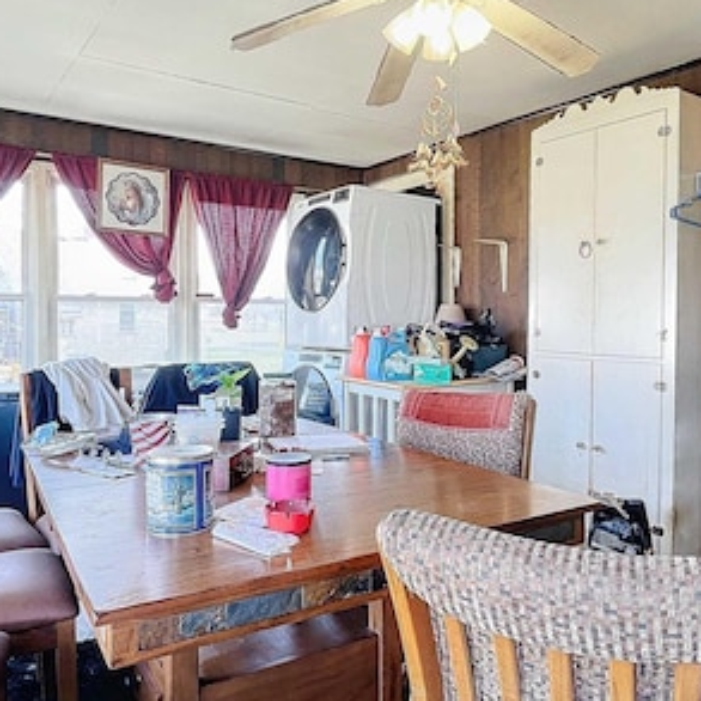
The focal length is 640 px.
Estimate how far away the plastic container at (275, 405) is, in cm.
219.1
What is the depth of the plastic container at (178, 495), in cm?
133.8
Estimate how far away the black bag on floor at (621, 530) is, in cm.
217.6
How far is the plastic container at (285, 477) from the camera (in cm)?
141.2
